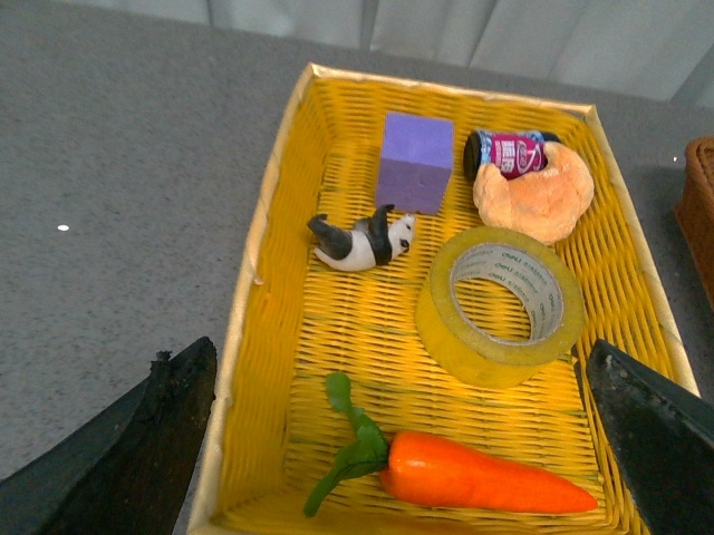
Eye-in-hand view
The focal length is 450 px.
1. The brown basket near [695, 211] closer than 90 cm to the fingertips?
Yes
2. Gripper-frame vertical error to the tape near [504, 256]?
Down 8.9 cm
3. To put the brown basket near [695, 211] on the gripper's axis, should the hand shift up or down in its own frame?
Down
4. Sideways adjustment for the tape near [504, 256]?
Right 10.2 cm
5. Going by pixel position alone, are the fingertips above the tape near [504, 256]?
No
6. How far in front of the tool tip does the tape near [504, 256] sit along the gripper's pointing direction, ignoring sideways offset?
21.8 cm
